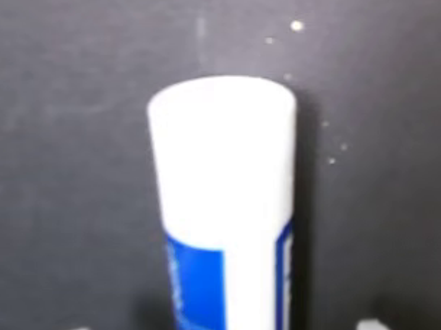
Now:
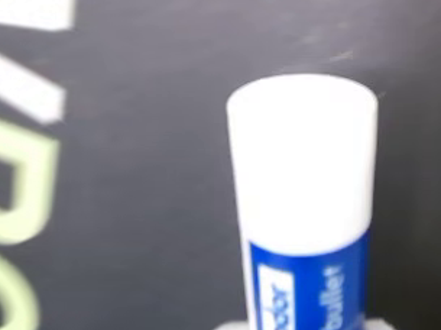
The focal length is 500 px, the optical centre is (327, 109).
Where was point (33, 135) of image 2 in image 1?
out of view
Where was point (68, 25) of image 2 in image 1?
out of view
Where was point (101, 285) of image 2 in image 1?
out of view
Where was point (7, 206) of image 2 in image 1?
out of view
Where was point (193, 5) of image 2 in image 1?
[110, 44]
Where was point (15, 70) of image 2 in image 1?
out of view
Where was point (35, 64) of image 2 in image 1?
out of view
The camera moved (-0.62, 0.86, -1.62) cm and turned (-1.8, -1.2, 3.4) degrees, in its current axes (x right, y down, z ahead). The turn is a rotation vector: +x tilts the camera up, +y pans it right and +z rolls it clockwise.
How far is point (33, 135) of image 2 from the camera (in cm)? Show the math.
Match in image 1: out of view, so can't triangulate
Estimated depth ≈ 10.2 cm
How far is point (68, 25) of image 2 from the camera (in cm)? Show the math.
Match in image 1: out of view, so can't triangulate
Estimated depth ≈ 9.1 cm
